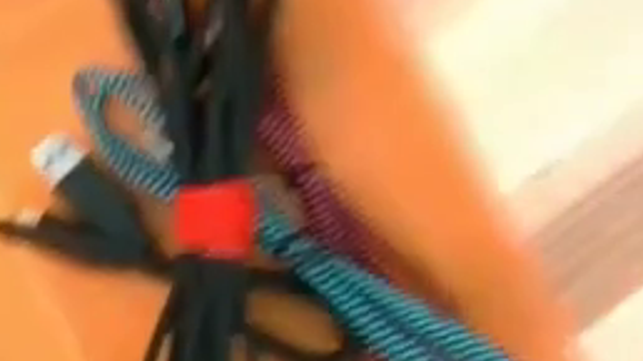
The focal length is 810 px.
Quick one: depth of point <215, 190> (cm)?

Roughly 20.2 centimetres from the viewpoint.

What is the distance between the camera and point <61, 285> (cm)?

Approximately 23.7 centimetres.

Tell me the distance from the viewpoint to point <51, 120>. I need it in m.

Roughly 0.240 metres.

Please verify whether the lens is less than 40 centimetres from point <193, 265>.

Yes

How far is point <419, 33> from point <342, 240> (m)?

It's about 0.064 metres.

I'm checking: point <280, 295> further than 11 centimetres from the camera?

Yes

